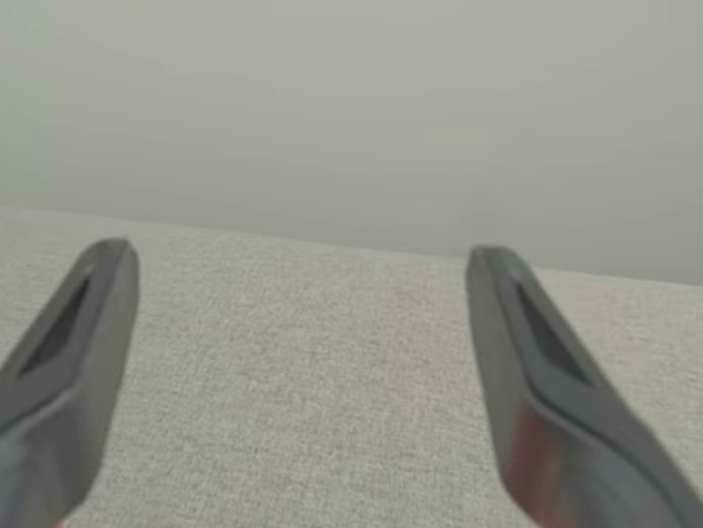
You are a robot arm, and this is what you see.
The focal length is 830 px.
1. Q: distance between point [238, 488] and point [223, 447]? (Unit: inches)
Somewhere around 0.8 in.
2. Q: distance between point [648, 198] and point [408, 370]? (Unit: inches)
Somewhere around 14.8 in.
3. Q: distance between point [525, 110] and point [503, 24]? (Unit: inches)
Somewhere around 2.8 in.
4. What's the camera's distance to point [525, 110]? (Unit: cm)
It's 65.3 cm away.
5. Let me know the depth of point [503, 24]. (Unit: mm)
It's roughly 621 mm from the lens.
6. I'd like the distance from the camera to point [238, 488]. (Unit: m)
Maybe 0.306 m.
